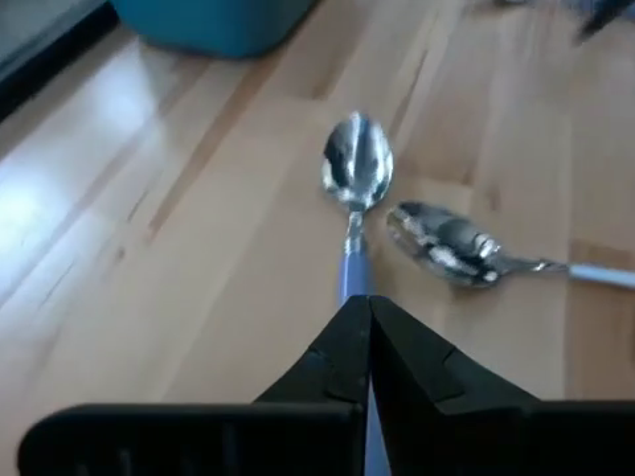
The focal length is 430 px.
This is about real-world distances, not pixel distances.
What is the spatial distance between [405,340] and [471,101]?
0.21m

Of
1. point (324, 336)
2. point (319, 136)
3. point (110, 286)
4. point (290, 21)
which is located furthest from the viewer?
point (290, 21)

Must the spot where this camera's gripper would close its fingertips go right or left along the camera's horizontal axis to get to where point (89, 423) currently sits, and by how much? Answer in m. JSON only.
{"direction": "left", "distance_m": 0.032}

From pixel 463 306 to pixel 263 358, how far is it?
0.265ft

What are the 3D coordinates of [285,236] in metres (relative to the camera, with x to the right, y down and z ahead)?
(-0.015, -0.001, 0.197)

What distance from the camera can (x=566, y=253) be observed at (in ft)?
0.59

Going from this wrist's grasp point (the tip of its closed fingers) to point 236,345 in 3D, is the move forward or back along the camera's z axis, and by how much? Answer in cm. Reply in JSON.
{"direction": "forward", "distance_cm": 5.8}

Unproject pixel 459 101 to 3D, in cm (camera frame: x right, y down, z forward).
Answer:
(8.2, -7.9, 24.4)

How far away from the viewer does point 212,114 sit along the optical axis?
255mm

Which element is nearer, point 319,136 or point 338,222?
point 338,222

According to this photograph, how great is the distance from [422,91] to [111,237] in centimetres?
18.7

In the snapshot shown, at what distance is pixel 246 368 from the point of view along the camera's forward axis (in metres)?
0.16

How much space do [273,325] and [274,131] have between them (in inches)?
4.65

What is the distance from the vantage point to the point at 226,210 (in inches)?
8.24

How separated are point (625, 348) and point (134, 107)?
0.28 meters

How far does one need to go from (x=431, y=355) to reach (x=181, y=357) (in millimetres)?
121

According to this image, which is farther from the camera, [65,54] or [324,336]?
[65,54]

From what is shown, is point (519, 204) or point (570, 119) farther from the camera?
point (570, 119)

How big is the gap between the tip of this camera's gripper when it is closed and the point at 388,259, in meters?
0.08

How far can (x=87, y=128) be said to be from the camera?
25.6 centimetres

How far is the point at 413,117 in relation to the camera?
0.786 ft

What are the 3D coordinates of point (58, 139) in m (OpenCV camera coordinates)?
(-0.150, -0.057, 0.253)

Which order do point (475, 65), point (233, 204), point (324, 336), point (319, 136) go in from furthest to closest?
1. point (475, 65)
2. point (319, 136)
3. point (233, 204)
4. point (324, 336)

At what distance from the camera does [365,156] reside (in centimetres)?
20.4

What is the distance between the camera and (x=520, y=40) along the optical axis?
0.28 meters

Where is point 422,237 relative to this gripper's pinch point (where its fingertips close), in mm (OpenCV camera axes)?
(28, -20, 58)

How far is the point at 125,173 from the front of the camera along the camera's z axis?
231 mm
